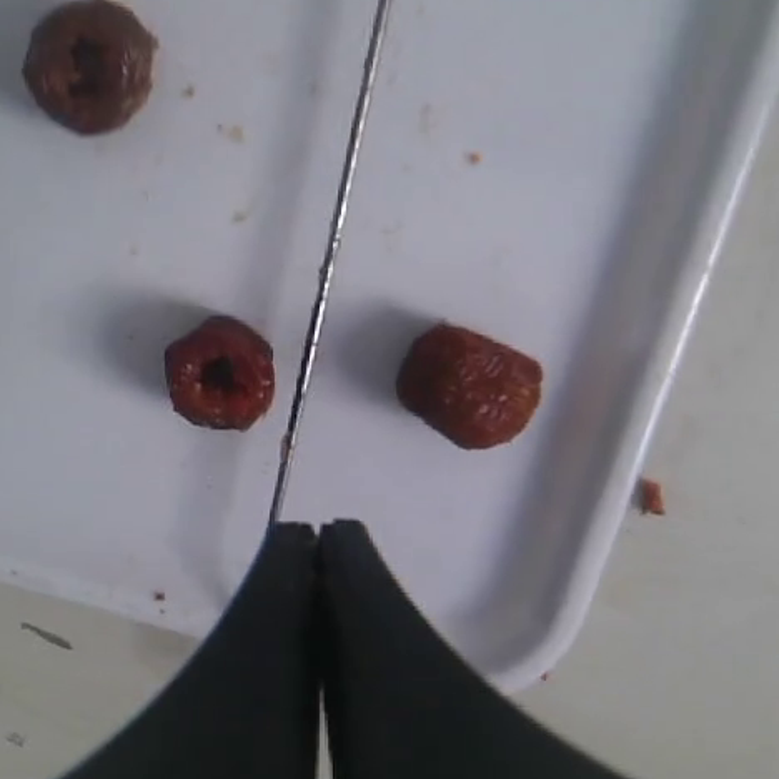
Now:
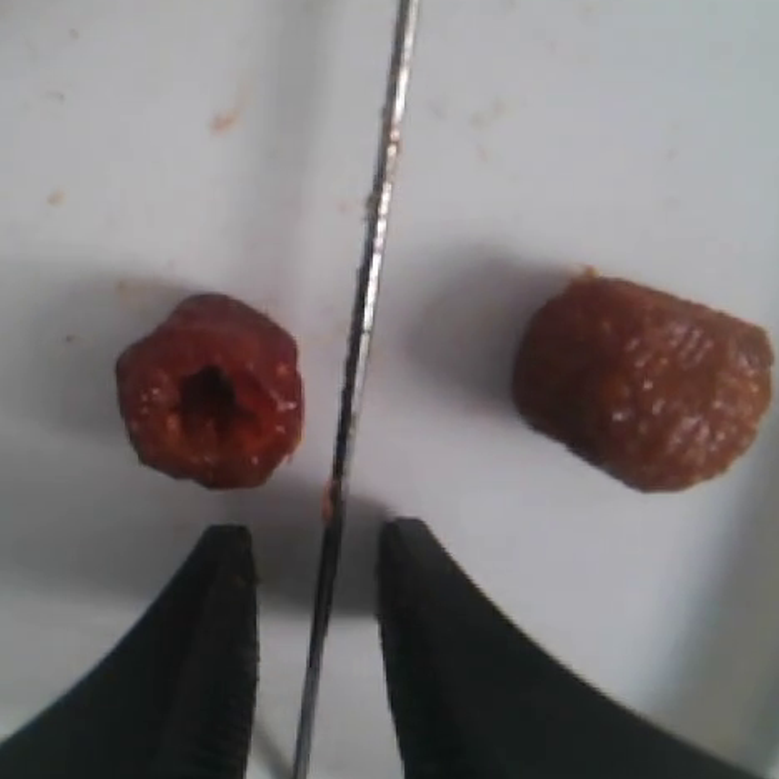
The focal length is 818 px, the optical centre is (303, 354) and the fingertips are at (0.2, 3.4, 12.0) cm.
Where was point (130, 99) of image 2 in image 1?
[185, 199]
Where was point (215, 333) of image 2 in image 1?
[228, 338]
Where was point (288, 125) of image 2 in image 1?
[276, 223]
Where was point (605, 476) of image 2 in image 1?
[443, 439]
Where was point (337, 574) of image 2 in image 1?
[286, 491]
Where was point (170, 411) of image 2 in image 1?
[197, 381]
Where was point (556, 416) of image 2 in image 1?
[419, 403]
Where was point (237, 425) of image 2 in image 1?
[234, 392]
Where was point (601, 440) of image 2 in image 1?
[439, 415]
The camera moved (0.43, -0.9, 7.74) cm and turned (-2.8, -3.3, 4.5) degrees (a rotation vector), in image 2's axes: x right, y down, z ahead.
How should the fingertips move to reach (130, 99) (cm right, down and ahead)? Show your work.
In image 1: (185, 199)
Lens distortion: small
With the camera's turn undone = (185, 199) rotated by (2.8, 3.3, -4.5) degrees = (218, 166)
Parallax in x = 218 - 130 = 88 px
Pixels from centre = 218 - 303 = -85 px
Depth = (focal length * move right - pixels from centre * move ahead) / parallax = (818 * 0.43 - (-85) * 7.74) / 88 = (351.74 - (-657.9)) / 88 = 1009.64 / 88 = 11.5 cm
Right of the camera = (x - centre x) * depth / focal length = (130 - 303) * 11.5 / 818 = -2.4 cm
Down from the camera = (y - centre y) * depth / focal length = (99 - 354) * 11.5 / 818 = -3.6 cm
Offset = (right, down, depth) - fingertips = (-2.4, -3.6, 11.5) - (0.2, 3.4, 12.0) = (-2.6, -7.0, -0.5) cm
If I closed now, would that point be between the fingertips? no
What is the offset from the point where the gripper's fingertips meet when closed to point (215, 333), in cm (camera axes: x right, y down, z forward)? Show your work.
In image 1: (228, 338)
Lens distortion: small
With the camera's turn undone = (228, 338) rotated by (2.8, 3.3, -4.5) degrees = (273, 302)
Parallax in x = 273 - 215 = 58 px
Pixels from centre = 273 - 303 = -30 px
Depth = (focal length * move right - pixels from centre * move ahead) / parallax = (818 * 0.43 - (-30) * 7.74) / 58 = (351.74 - (-232.2)) / 58 = 583.94 / 58 = 10.1 cm
Right of the camera = (x - centre x) * depth / focal length = (215 - 303) * 10.1 / 818 = -1.1 cm
Down from the camera = (y - centre y) * depth / focal length = (333 - 354) * 10.1 / 818 = -0.3 cm
Offset = (right, down, depth) - fingertips = (-1.1, -0.3, 10.1) - (0.2, 3.4, 12.0) = (-1.3, -3.7, -1.9) cm
If I closed now, would that point be between the fingertips? no
